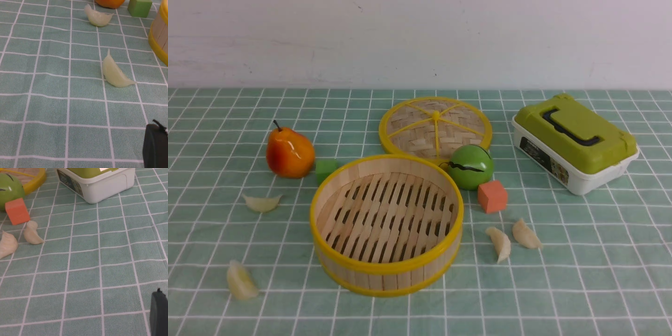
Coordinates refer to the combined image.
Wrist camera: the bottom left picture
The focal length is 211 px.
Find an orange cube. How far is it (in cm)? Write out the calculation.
Pixel: (17, 211)
Edge pixels: (12, 200), (21, 223)
Size in the image = sqrt((21 - 12)**2 + (223 - 200)**2) = 25 px
True size ~ 4.6 cm
Distance from the camera = focal length * true size / size in the image = 211 * 4.6 / 25 = 38.8 cm
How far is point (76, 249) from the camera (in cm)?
34.0
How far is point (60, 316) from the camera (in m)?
0.254
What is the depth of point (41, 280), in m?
0.301
